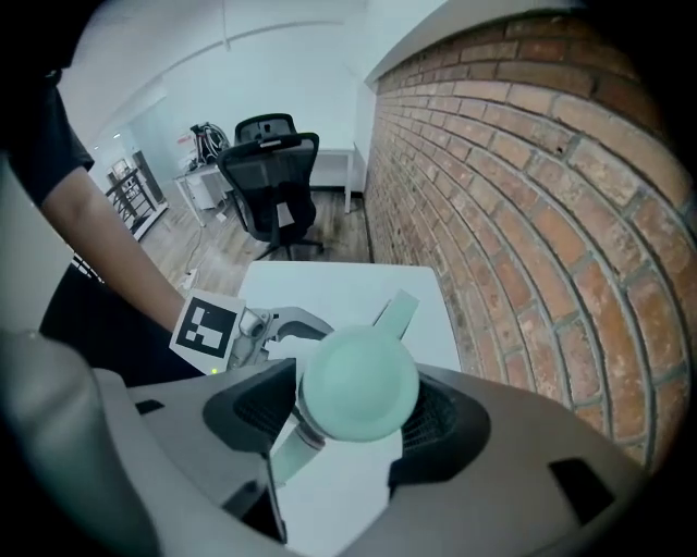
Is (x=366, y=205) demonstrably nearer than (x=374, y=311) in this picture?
No

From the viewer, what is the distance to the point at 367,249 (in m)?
1.56

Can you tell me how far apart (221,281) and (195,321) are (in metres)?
1.54

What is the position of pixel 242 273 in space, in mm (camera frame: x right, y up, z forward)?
(-931, 81, 1374)

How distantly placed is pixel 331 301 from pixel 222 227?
2.10 meters

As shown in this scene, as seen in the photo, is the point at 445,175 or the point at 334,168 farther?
the point at 334,168

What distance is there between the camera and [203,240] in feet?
5.24

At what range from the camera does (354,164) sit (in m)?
1.76

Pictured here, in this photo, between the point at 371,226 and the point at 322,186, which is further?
the point at 322,186

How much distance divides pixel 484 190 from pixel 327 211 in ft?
6.01

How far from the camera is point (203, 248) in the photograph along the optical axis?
60.27 inches

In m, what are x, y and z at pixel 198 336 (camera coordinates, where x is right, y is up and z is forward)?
(-0.143, -0.054, 0.127)

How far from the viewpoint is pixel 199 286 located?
126.9cm

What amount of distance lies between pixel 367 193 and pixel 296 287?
1.72 meters

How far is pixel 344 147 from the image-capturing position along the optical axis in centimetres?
129.4

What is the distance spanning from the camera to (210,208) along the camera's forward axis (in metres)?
1.95

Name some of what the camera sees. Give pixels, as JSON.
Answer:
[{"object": "pale green top knob", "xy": [359, 384]}]

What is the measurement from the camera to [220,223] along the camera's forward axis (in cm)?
177.7
